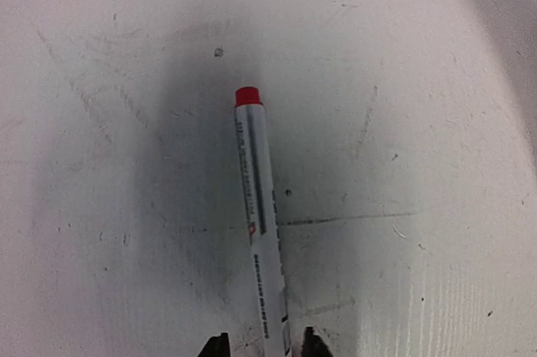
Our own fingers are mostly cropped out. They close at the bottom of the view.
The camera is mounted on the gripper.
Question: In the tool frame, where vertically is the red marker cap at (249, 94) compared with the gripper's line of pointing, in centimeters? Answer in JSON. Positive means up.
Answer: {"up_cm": 7.3}

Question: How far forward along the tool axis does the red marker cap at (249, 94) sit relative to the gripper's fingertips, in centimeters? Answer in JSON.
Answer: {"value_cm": 5.7}

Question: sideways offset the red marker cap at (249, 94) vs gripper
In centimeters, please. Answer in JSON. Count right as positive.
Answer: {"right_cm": -0.8}

